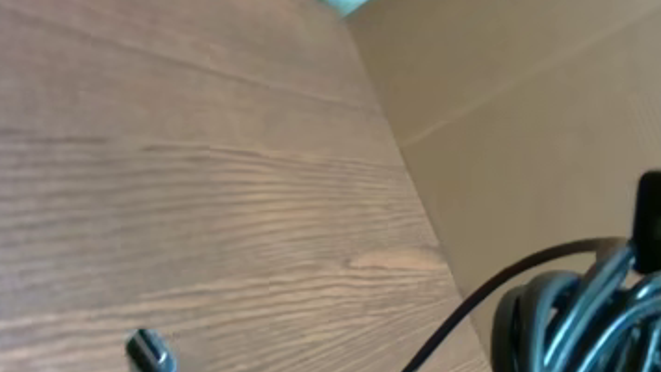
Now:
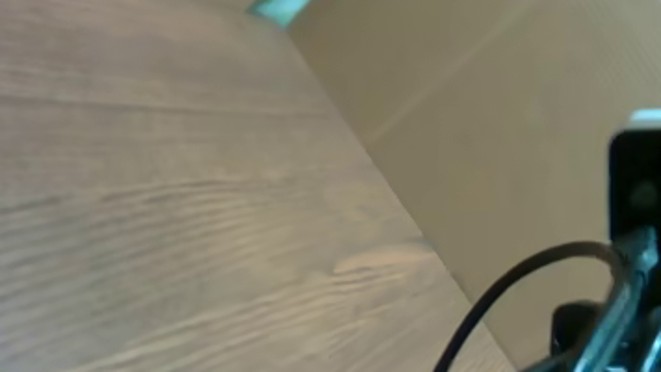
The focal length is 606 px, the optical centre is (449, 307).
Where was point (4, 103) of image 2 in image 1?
[69, 35]
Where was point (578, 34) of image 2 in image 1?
[630, 83]
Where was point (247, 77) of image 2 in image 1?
[302, 57]
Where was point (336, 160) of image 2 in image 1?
[371, 156]
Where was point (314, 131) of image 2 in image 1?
[355, 123]
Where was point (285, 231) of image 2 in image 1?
[310, 215]
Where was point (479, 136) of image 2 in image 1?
[514, 161]
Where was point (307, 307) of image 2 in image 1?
[319, 294]
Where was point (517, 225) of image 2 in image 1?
hidden
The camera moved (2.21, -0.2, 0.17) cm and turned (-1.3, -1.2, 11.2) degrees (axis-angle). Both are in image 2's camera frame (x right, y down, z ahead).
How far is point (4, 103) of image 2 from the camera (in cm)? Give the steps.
In image 1: (69, 35)
Lens distortion: small
With the camera's turn undone = (69, 35) rotated by (1.3, 1.2, -11.2) degrees = (37, 100)
Disparity in x = 37 - 4 = 33 px
Pixels from centre = 37 - 449 = -412 px
Depth = (focal length * move right - pixels from centre * move ahead) / disparity = (606 * 2.21 - (-412) * 0.17) / 33 = (1339.26 - (-70.04)) / 33 = 1409.3 / 33 = 42.7 cm
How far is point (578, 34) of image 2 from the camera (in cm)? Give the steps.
In image 1: (630, 83)
Lens distortion: small
With the camera's turn undone = (630, 83) rotated by (1.3, 1.2, -11.2) degrees = (596, 33)
Disparity in x = 596 - 578 = 18 px
Pixels from centre = 596 - 449 = 147 px
Depth = (focal length * move right - pixels from centre * move ahead) / disparity = (606 * 2.21 - 147 * 0.17) / 18 = (1339.26 - 24.99) / 18 = 1314.27 / 18 = 73.0 cm
